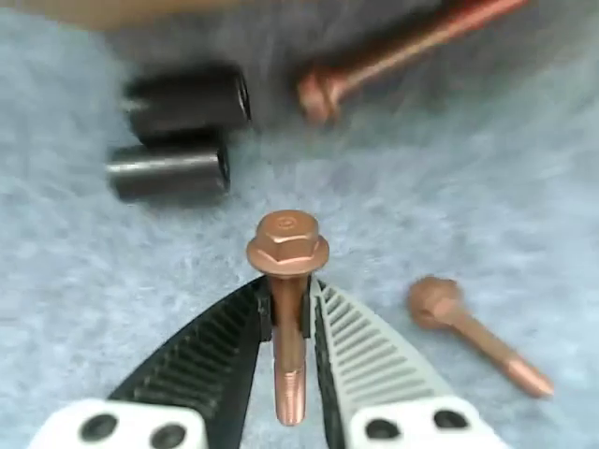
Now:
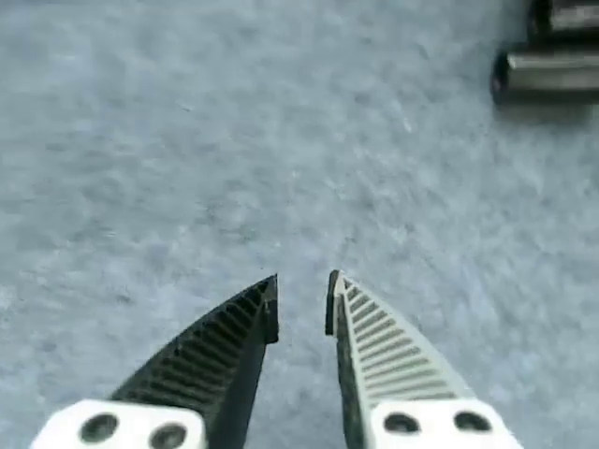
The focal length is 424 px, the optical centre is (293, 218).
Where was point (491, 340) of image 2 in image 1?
hidden
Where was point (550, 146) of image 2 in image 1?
[206, 224]
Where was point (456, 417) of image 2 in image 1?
on the gripper
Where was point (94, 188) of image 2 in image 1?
out of view
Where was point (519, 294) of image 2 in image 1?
hidden
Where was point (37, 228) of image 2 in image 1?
out of view
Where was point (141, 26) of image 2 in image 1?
out of view
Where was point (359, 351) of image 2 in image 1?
on the gripper
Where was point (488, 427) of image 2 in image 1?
on the gripper
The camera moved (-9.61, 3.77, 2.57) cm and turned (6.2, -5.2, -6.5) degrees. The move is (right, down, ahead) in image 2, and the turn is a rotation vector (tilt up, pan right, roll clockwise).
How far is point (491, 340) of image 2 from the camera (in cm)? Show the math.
In image 1: hidden, so can't triangulate
Depth by eye ~ 14.1 cm
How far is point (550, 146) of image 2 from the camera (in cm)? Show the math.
In image 1: (206, 224)
Lens distortion: small
Without the rotation = (206, 224) rotated by (-6.2, 5.2, 6.5) degrees = (242, 262)
Disparity in x = 242 - 550 = -308 px
Pixels from centre = 242 - 293 = -51 px
Depth = (focal length * move right - pixels from centre * move ahead) / disparity = (424 * (-9.61) - (-51) * 2.57) / (-308) = (-4074.64 - (-131.07)) / (-308) = -3943.57 / (-308) = 12.8 cm
